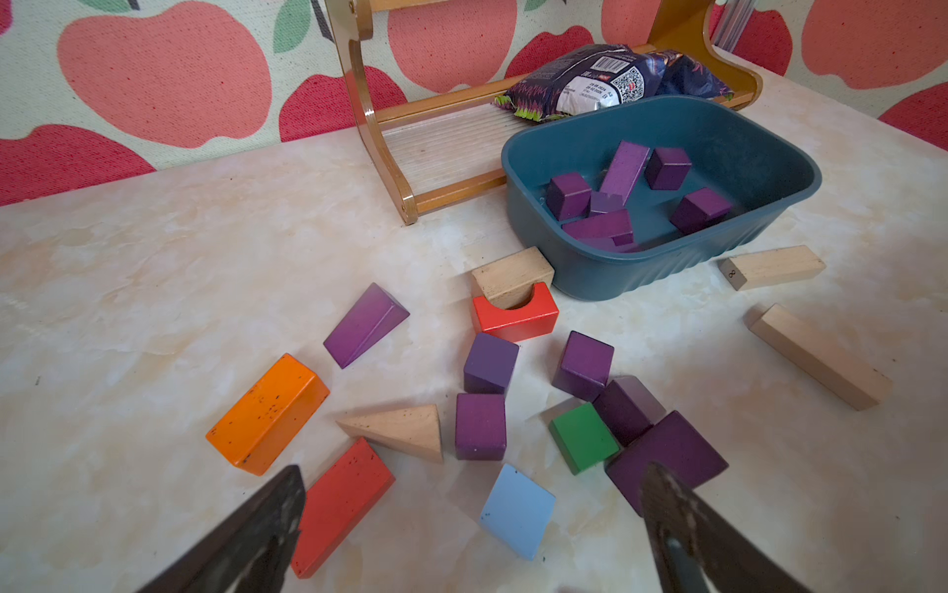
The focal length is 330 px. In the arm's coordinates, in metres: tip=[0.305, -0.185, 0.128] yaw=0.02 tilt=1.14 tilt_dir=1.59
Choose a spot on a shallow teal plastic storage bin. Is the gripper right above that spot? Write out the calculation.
Shallow teal plastic storage bin: at (745, 163)
Spot straight below the gripper: (469, 524)
Gap right in the image ≈ 0.260 m
Gap up in the image ≈ 0.260 m
Image right, in the arm's axes = (cos(yaw), sin(yaw)) = (cos(0.02), sin(0.02)) = (1.000, 0.020)
Image up, in the arm's axes = (-sin(yaw), cos(yaw)) = (-0.020, 1.000)
Move = gap right × image right + gap up × image up = 0.260 × (1.000, 0.020) + 0.260 × (-0.020, 1.000) = (0.255, 0.265) m
Target = tip + move = (0.305, -0.185) + (0.255, 0.265) = (0.560, 0.080) m
Length of the move = √(0.255² + 0.265²) = 0.368 m
Lined up (within 0.02 m)? 0.368 ≥ 0.02, so no
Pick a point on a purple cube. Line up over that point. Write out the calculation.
Purple cube: at (479, 421)
Spot straight below the gripper: (469, 524)
Gap right in the image ≈ 0.006 m
Gap up in the image ≈ 0.045 m
Image right, in the arm's axes = (cos(yaw), sin(yaw)) = (cos(0.02), sin(0.02)) = (1.000, 0.020)
Image up, in the arm's axes = (-sin(yaw), cos(yaw)) = (-0.020, 1.000)
Move = gap right × image right + gap up × image up = 0.006 × (1.000, 0.020) + 0.045 × (-0.020, 1.000) = (0.005, 0.045) m
Target = tip + move = (0.305, -0.185) + (0.005, 0.045) = (0.310, -0.140) m
Length of the move = √(0.005² + 0.045²) = 0.045 m
Already lined up (within 0.02 m)? 0.045 ≥ 0.02, so no
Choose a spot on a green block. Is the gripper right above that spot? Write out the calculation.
Green block: at (584, 439)
Spot straight below the gripper: (469, 524)
Gap right in the image ≈ 0.070 m
Gap up in the image ≈ 0.039 m
Image right, in the arm's axes = (cos(yaw), sin(yaw)) = (cos(0.02), sin(0.02)) = (1.000, 0.020)
Image up, in the arm's axes = (-sin(yaw), cos(yaw)) = (-0.020, 1.000)
Move = gap right × image right + gap up × image up = 0.070 × (1.000, 0.020) + 0.039 × (-0.020, 1.000) = (0.069, 0.040) m
Target = tip + move = (0.305, -0.185) + (0.069, 0.040) = (0.374, -0.145) m
Length of the move = √(0.069² + 0.040²) = 0.080 m
Lined up (within 0.02 m)? 0.080 ≥ 0.02, so no
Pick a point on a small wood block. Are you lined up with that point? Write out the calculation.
Small wood block: at (255, 431)
Spot straight below the gripper: (469, 524)
Gap right in the image ≈ -0.123 m
Gap up in the image ≈ 0.039 m
Image right, in the arm's axes = (cos(yaw), sin(yaw)) = (cos(0.02), sin(0.02)) = (1.000, 0.020)
Image up, in the arm's axes = (-sin(yaw), cos(yaw)) = (-0.020, 1.000)
Move = gap right × image right + gap up × image up = -0.123 × (1.000, 0.020) + 0.039 × (-0.020, 1.000) = (-0.124, 0.037) m
Target = tip + move = (0.305, -0.185) + (-0.124, 0.037) = (0.181, -0.148) m
Length of the move = √((-0.124)² + 0.037²) = 0.129 m
Lined up (within 0.02 m)? 0.129 ≥ 0.02, so no
